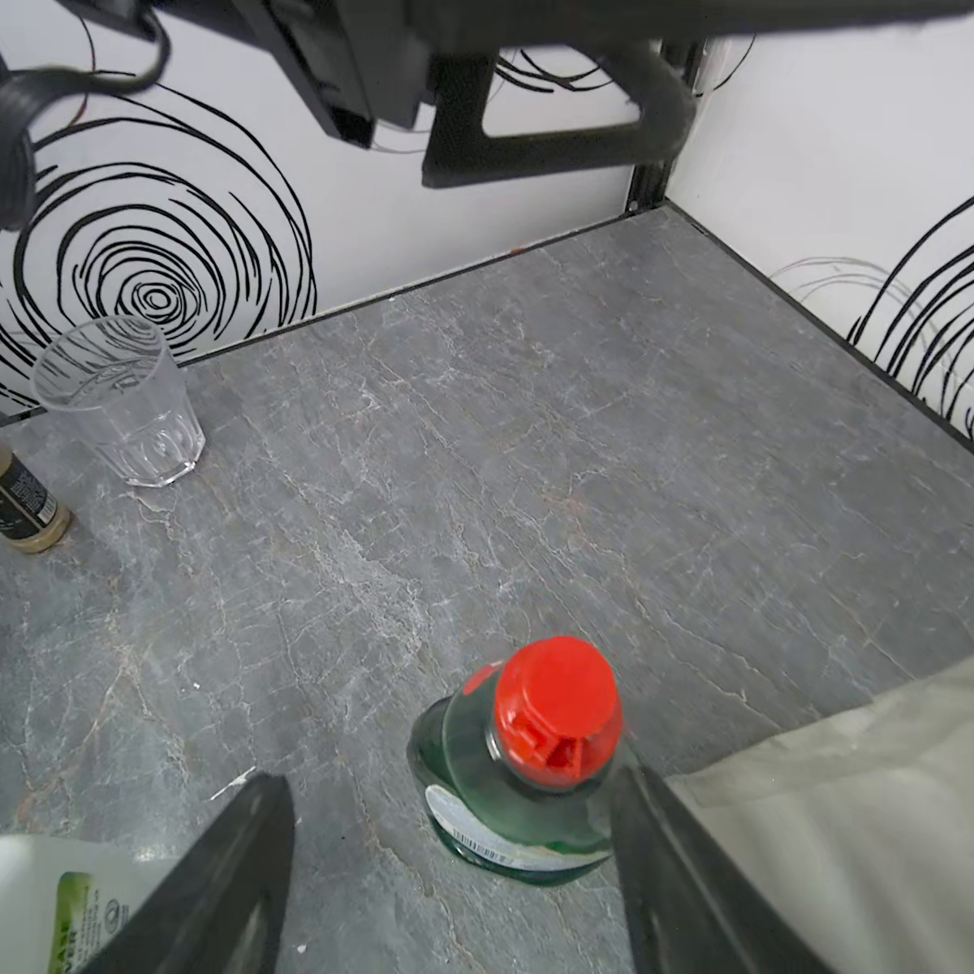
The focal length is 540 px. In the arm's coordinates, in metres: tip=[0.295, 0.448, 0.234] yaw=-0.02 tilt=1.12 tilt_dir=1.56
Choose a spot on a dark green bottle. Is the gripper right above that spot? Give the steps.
Dark green bottle: at (518, 748)
Spot straight below the gripper: (459, 885)
Error right in the picture ≈ 0.014 m
Error up in the picture ≈ 0.012 m
Picture right, in the arm's axes = (cos(yaw), sin(yaw)) = (cos(-0.02), sin(-0.02)) = (1.000, -0.020)
Picture up, in the arm's axes = (-sin(yaw), cos(yaw)) = (0.020, 1.000)
Move = error right * picture right + error up * picture up = 0.014 * (1.000, -0.020) + 0.012 * (0.020, 1.000) = (0.014, 0.012) m
Goal = tip + move = (0.295, 0.448) + (0.014, 0.012) = (0.309, 0.460) m
Distance to move = sqrt(0.014^2 + 0.012^2) = 0.018 m
Lined up (within 0.02 m)? 0.018 < 0.02, so yes
